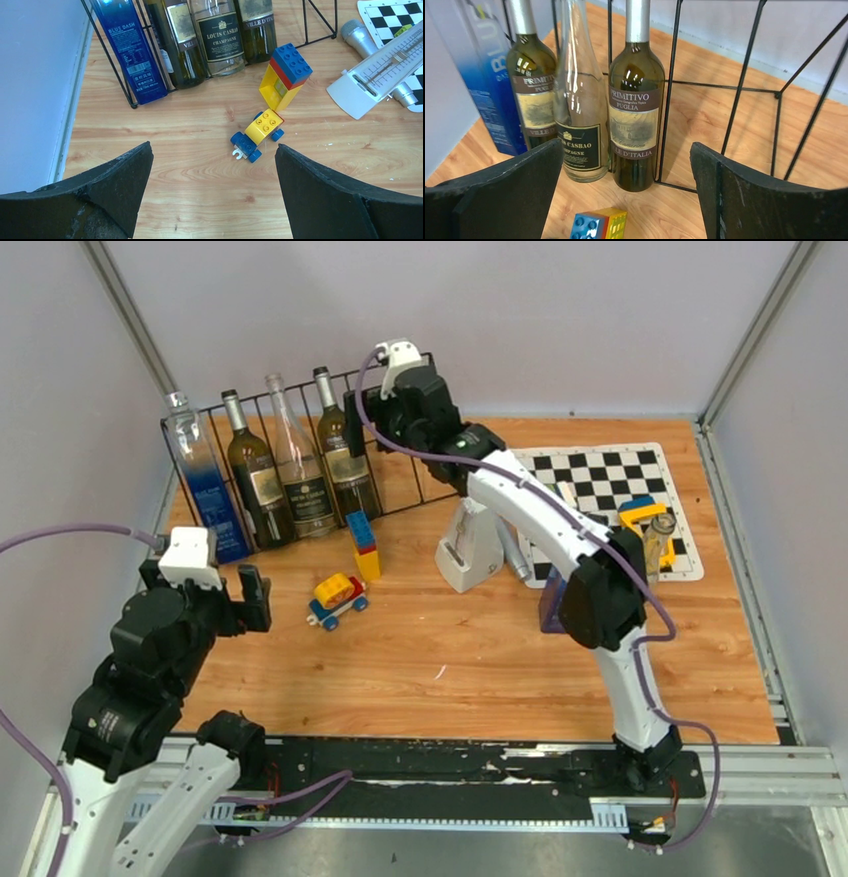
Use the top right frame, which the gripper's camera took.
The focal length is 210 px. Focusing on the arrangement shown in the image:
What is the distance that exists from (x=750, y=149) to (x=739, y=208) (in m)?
0.325

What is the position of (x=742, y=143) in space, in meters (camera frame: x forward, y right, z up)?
(0.367, 0.186, -0.044)

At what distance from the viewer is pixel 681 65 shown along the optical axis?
44.2cm

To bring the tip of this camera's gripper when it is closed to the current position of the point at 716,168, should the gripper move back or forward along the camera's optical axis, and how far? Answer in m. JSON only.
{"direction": "back", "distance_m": 0.051}

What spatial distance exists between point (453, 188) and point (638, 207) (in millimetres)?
339

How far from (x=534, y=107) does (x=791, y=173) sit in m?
0.411

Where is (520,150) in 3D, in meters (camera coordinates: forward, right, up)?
(0.405, -0.218, -0.063)

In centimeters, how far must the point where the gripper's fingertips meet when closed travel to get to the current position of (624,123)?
12.6

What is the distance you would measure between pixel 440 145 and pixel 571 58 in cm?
48.9

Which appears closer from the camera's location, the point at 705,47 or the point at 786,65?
the point at 786,65

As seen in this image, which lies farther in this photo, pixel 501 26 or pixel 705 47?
pixel 705 47

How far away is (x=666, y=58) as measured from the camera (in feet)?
1.491

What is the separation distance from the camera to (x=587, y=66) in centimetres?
27.8

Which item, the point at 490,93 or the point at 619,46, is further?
the point at 619,46

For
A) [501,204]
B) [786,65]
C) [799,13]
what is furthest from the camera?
[786,65]

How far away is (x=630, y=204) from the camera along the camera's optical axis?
37.3cm

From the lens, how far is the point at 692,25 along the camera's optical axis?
45.1cm

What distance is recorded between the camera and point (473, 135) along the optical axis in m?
0.493

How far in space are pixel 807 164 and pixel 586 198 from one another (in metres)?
0.375

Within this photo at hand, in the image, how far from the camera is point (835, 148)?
33.6 centimetres

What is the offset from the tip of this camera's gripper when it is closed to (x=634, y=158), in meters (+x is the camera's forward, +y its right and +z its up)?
(0.148, 0.005, -0.037)

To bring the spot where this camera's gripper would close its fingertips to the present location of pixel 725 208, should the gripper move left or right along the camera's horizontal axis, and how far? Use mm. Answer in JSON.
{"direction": "right", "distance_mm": 44}

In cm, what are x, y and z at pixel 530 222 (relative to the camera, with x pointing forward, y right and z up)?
(10.4, -5.1, -5.1)

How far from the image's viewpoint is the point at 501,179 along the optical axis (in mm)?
81

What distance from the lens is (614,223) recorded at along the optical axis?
304 mm

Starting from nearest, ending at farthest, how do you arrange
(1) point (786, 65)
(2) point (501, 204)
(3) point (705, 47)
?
1. (2) point (501, 204)
2. (1) point (786, 65)
3. (3) point (705, 47)

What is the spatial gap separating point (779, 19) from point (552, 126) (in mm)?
392
